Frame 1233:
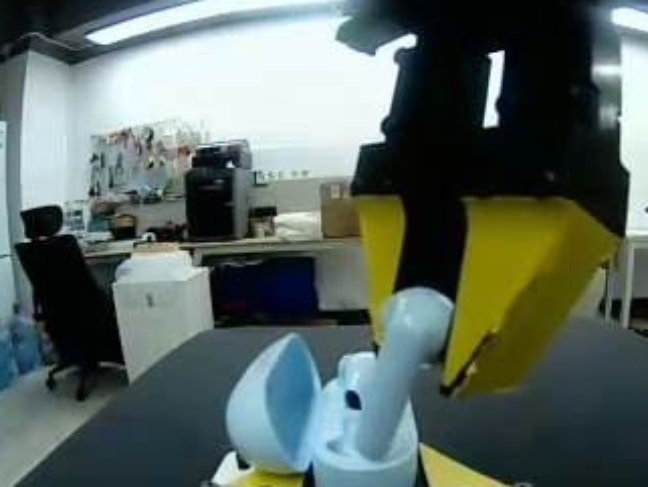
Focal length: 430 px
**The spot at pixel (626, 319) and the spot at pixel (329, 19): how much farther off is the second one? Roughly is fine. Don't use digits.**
sixty-seven centimetres

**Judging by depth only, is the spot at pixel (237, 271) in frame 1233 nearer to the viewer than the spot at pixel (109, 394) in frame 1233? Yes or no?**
no

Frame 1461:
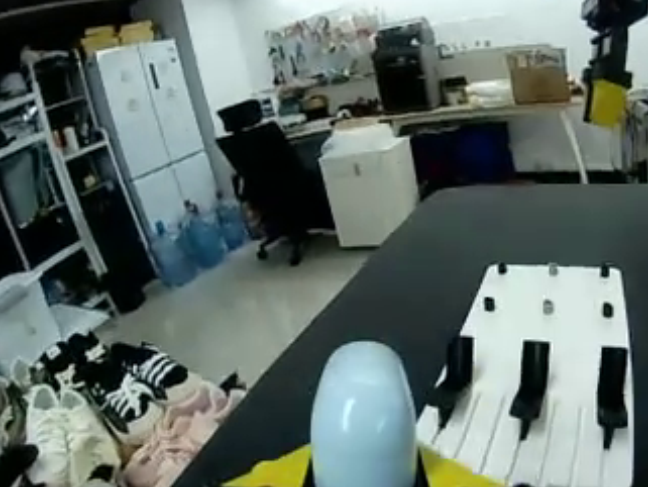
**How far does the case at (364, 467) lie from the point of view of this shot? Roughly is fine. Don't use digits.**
eight centimetres

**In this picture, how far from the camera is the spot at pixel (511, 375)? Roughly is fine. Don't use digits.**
thirty centimetres

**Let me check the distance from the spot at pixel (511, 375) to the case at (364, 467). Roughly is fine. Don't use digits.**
twenty-seven centimetres

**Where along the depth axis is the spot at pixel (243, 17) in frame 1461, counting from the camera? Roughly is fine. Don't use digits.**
three hundred sixty-nine centimetres

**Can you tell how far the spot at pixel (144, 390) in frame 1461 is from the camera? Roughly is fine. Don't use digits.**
seventy-six centimetres

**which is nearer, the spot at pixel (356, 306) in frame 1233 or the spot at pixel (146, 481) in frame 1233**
the spot at pixel (146, 481) in frame 1233

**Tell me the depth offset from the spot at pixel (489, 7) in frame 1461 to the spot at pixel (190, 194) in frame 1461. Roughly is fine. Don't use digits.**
eighty centimetres

